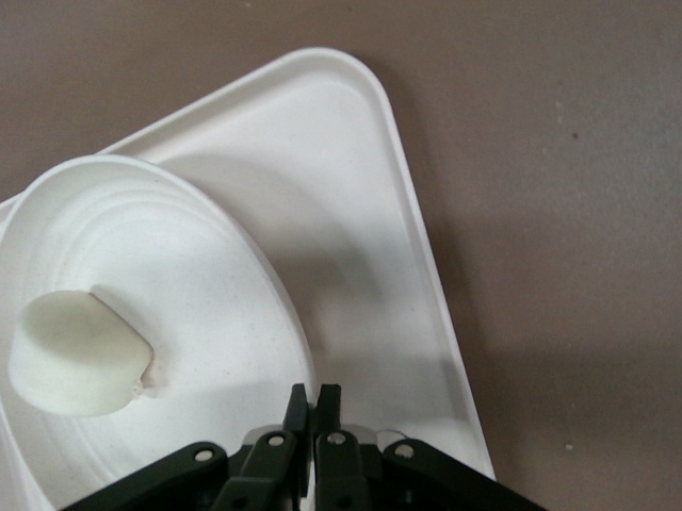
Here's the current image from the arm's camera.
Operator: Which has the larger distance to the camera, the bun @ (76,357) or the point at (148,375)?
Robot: point at (148,375)
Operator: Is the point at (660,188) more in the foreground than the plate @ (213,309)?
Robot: yep
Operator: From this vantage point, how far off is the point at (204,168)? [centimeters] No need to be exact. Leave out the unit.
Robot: 19
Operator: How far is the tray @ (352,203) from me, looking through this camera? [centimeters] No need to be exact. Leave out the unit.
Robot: 17
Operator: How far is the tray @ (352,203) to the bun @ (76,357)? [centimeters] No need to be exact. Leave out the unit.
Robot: 13
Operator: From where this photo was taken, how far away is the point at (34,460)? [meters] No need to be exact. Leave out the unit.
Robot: 0.20
